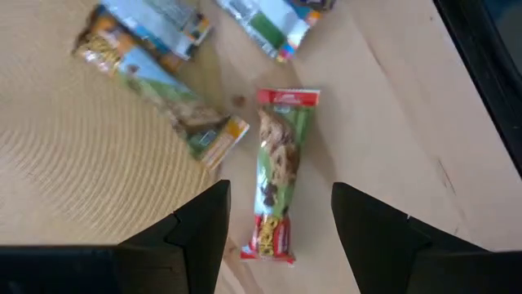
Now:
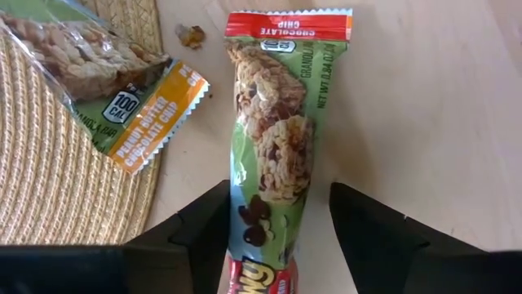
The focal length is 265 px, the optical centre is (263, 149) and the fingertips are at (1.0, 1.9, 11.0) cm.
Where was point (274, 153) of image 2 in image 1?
[279, 161]
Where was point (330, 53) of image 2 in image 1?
[307, 113]
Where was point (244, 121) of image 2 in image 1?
[265, 145]
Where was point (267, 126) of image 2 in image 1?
[276, 147]
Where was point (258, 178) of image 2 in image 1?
[271, 173]
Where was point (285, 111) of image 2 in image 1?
[284, 141]
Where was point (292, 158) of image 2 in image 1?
[287, 163]
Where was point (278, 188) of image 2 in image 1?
[281, 178]
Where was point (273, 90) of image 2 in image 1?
[280, 131]
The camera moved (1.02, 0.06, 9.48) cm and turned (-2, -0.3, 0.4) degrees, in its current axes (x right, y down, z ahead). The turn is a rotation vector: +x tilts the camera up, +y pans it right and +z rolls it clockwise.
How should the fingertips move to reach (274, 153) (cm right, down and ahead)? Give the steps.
In image 1: (279, 161)
Lens distortion: small
With the camera's turn undone = (279, 161) rotated by (2, 0.3, -0.4) degrees = (280, 152)
Parallax in x = 280 - 274 = 6 px, too small to triangulate
Depth by eye ~ 9.3 cm
Right of the camera = (x - centre x) * depth / focal length = (274 - 263) * 9.3 / 265 = 0.4 cm
Down from the camera = (y - centre y) * depth / focal length = (153 - 149) * 9.3 / 265 = 0.1 cm
From the fingertips = (right, down, depth) - fingertips = (0.4, 0.1, 9.3) - (1.0, 1.9, 11.0) = (-0.6, -1.8, -1.7) cm
Between the fingers? no
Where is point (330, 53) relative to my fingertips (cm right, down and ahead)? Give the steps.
In image 1: (307, 113)
Lens distortion: small
With the camera's turn undone = (307, 113) rotated by (2, 0.3, -0.4) degrees = (308, 103)
Parallax in y = 103 - 53 = 50 px
Pixels from centre = 103 - 149 = -46 px
Depth = (focal length * move down - pixels from centre * move ahead) / parallax = (265 * 0.06 - (-46) * 9.48) / 50 = (15.9 - (-436.08)) / 50 = 451.98 / 50 = 9.0 cm
Right of the camera = (x - centre x) * depth / focal length = (330 - 263) * 9.0 / 265 = 2.3 cm
Down from the camera = (y - centre y) * depth / focal length = (53 - 149) * 9.0 / 265 = -3.3 cm
From the fingertips = (right, down, depth) - fingertips = (2.3, -3.3, 9.0) - (1.0, 1.9, 11.0) = (1.3, -5.2, -2.0) cm
Between the fingers? no
